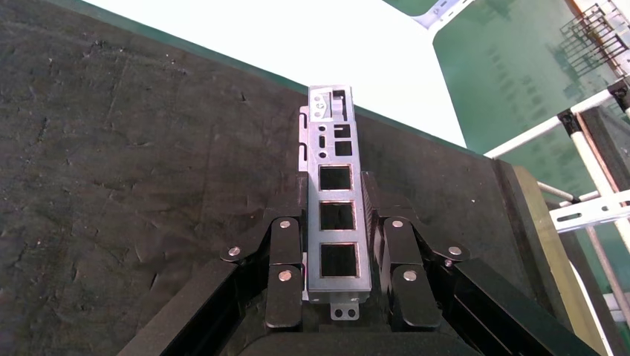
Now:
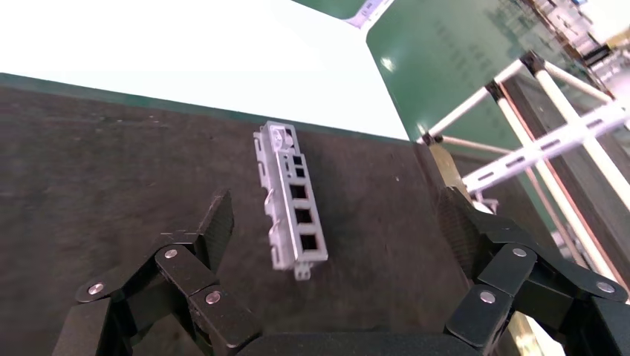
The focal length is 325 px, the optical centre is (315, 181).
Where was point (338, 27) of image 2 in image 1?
[403, 21]
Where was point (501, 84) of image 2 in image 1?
[579, 115]
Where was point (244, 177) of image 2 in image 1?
[279, 160]
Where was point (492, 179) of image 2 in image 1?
[579, 222]
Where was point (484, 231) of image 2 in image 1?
on the gripper
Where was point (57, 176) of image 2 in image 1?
[0, 105]
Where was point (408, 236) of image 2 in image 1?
hidden
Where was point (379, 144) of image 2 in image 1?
[453, 152]
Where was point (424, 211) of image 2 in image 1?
[504, 248]
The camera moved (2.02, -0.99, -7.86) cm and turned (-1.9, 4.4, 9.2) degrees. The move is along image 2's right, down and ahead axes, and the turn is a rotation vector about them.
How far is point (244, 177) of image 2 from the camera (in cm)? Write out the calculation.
Same point in image 1: (279, 160)
Lens distortion: small
Corrected for the turn = (279, 160) rotated by (1.9, -4.4, -9.2) degrees = (250, 157)
Shift in y = 157 - 177 = -20 px
Pixels from centre = 157 - 181 = -24 px
Depth = (focal length × move down - pixels from centre × move ahead) / shift = (325 × (-0.99) - (-24) × (-7.86)) / (-20) = (-321.75 - 188.64) / (-20) = -510.39 / (-20) = 25.5 cm
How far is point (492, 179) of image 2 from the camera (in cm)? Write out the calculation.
Same point in image 1: (579, 222)
Lens distortion: small
Corrected for the turn = (579, 222) rotated by (1.9, -4.4, -9.2) degrees = (542, 171)
Shift in x = 542 - 492 = 50 px
Pixels from centre = 542 - 315 = 227 px
Depth = (focal length × move right - pixels from centre × move ahead) / shift = (325 × 2.02 - 227 × (-7.86)) / 50 = (656.5 - (-1784.22)) / 50 = 2440.72 / 50 = 48.8 cm
